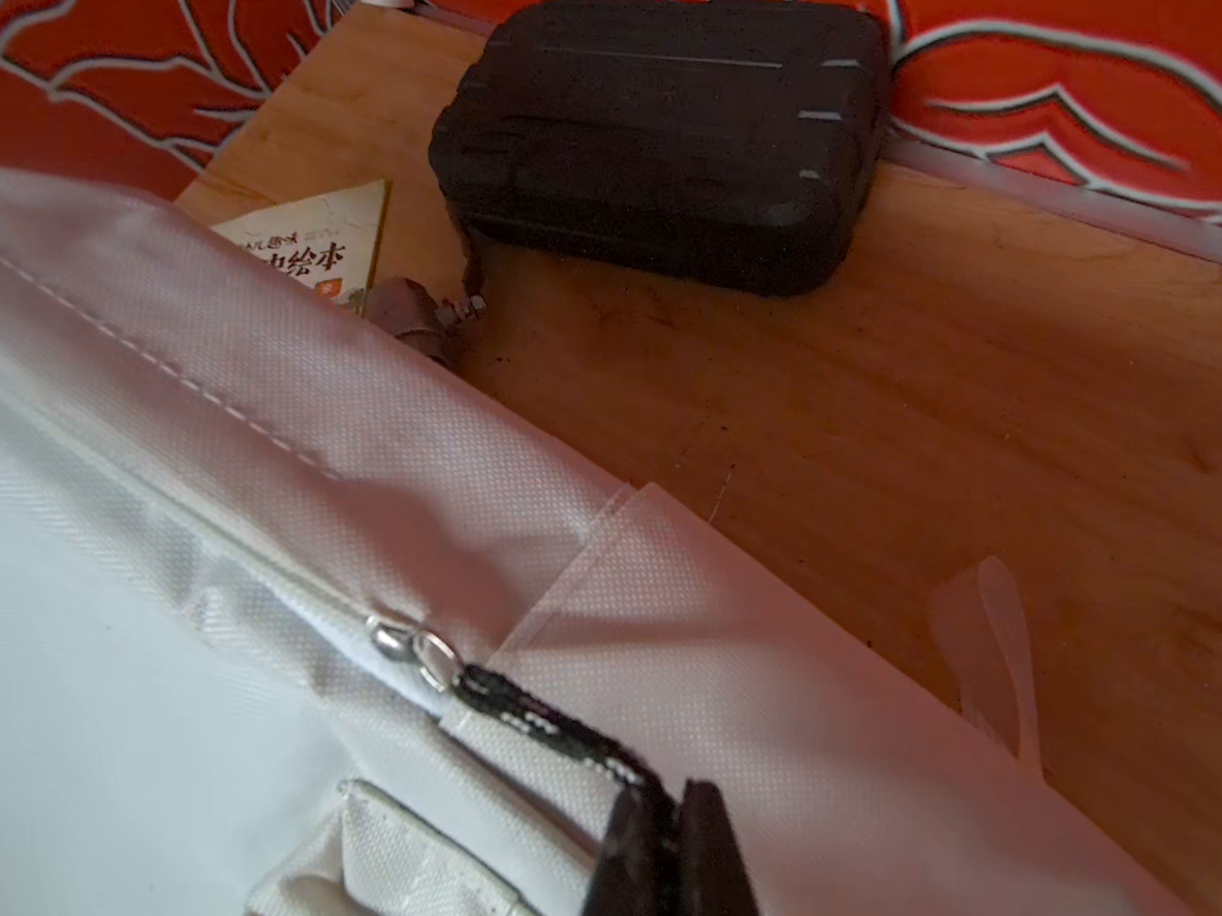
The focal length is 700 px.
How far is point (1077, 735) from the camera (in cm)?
26.0
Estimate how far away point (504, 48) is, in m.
0.420
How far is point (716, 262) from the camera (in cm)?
35.8
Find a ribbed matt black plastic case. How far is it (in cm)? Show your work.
Location: (653, 132)
Endpoints: (630, 266), (684, 2)
Apparent size = √((684 - 630)² + (266 - 2)²) = 269 px
True size ≈ 14.3 cm
Depth = focal length · true size / apparent size = 700 · 14.3 / 269 = 37.2 cm
